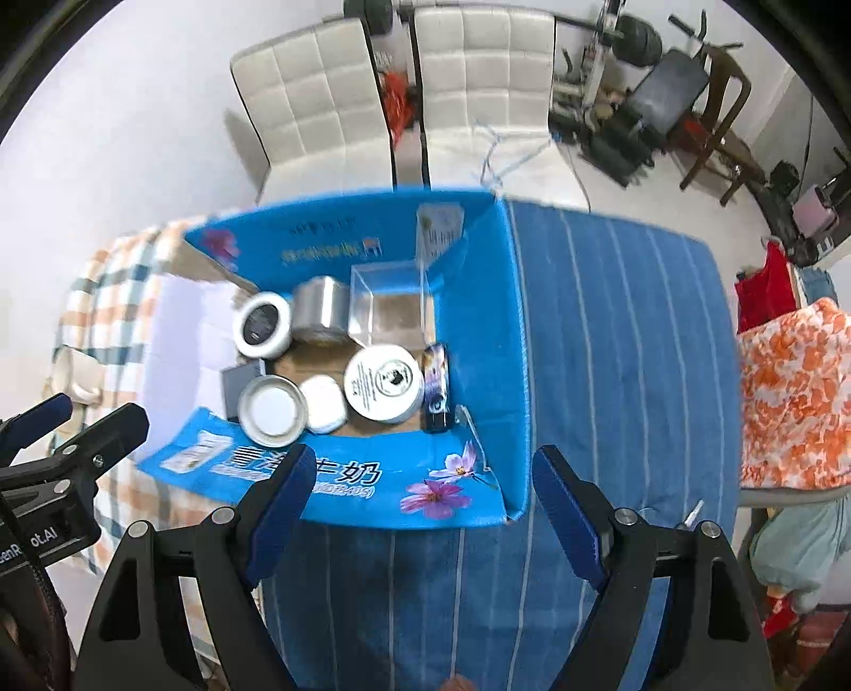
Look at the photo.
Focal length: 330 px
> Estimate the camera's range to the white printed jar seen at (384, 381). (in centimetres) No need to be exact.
I'd estimate 31 cm.
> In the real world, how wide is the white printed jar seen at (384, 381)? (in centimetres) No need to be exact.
8 cm, roughly.
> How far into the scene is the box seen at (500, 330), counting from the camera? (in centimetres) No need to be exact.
I'd estimate 24 cm.
